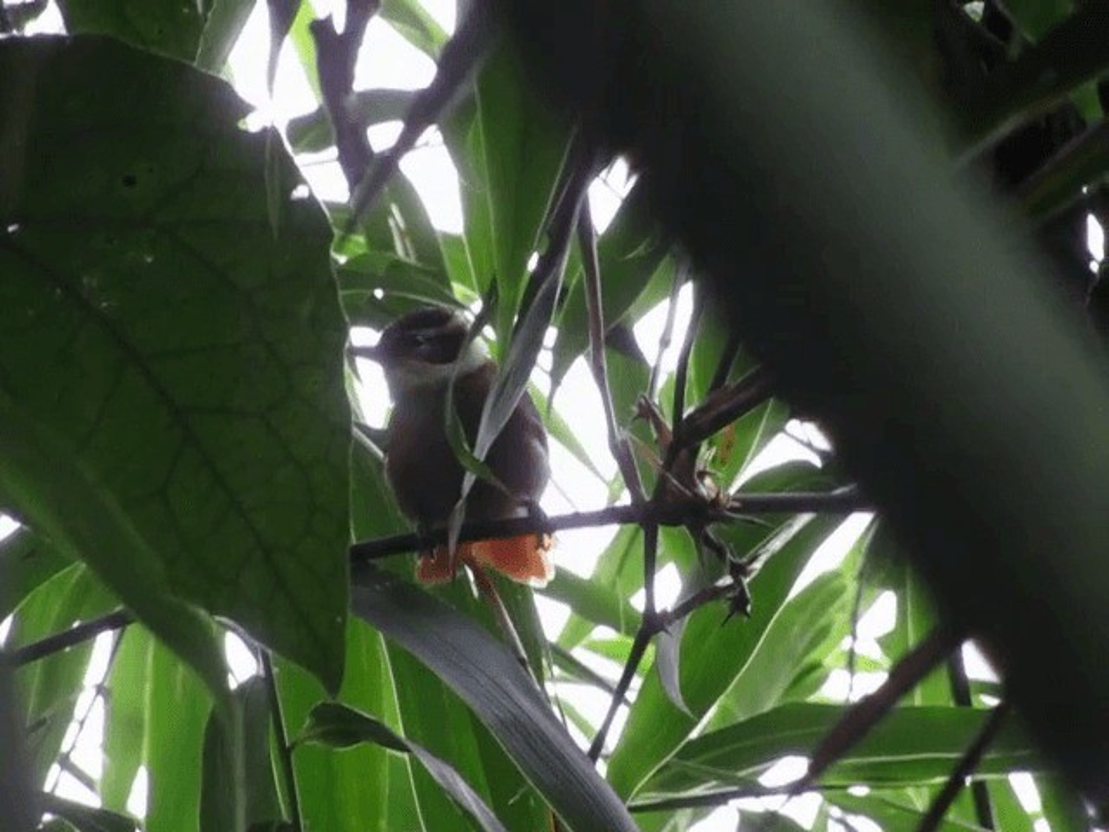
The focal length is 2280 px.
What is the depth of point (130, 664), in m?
1.345
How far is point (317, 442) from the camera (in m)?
0.843
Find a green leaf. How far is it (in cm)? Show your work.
Position in the image: (860, 765)
Edge pixels: (648, 782), (1030, 741)
Span in pixels = √((1030 - 648)² + (782 - 741)²) = 384 px
Physical span ≈ 19.1 cm
Distance from the camera = focal length · physical span / span in pixels = 2280 · 19.1 / 384 = 113.4 cm
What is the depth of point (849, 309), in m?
0.657
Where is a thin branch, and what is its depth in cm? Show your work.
Position in the image: (621, 515)
Edge pixels: (350, 546), (865, 500)
Span in pixels = √((865 - 350)² + (546 - 500)²) = 517 px
Physical span ≈ 22.9 cm
Distance from the camera = focal length · physical span / span in pixels = 2280 · 22.9 / 517 = 101.0 cm
